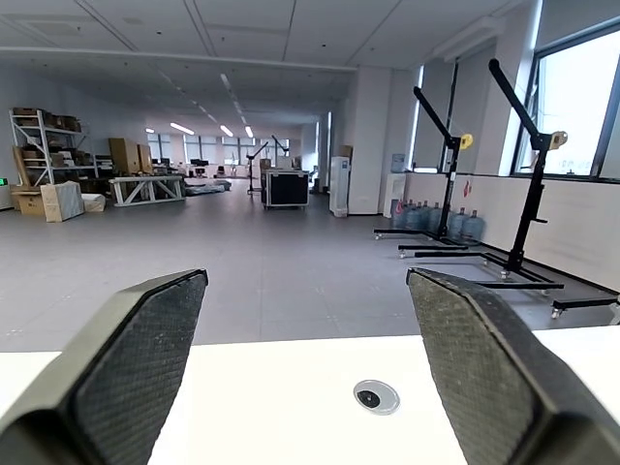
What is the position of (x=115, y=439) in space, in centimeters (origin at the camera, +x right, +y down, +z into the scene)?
(-3.7, 3.5, 5.6)

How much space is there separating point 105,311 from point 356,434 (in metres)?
0.340

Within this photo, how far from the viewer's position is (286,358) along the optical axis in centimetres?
44.9

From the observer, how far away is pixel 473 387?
0.062m

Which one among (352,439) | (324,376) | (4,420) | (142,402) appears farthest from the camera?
(324,376)

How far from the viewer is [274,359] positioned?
448mm

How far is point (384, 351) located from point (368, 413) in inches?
5.12

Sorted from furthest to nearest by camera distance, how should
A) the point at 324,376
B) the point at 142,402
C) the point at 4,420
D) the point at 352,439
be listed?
the point at 324,376
the point at 352,439
the point at 142,402
the point at 4,420

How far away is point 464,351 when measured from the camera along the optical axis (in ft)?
0.214

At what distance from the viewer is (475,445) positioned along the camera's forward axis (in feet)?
0.198

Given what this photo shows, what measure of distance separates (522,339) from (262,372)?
16.25 inches

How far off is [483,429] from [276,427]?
1.086 ft

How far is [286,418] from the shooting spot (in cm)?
34.7

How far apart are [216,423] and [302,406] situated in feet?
0.334

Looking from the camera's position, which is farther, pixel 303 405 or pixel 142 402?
pixel 303 405

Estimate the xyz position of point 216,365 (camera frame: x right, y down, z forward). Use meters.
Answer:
(-0.137, 0.164, 0.433)

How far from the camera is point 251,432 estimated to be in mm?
330

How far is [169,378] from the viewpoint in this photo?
0.076m

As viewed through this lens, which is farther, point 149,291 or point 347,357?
point 347,357

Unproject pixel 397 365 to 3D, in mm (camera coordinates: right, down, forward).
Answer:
(131, 168, 441)

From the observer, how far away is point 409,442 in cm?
32.1

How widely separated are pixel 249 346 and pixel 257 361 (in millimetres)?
40

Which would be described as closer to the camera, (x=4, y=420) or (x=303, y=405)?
(x=4, y=420)
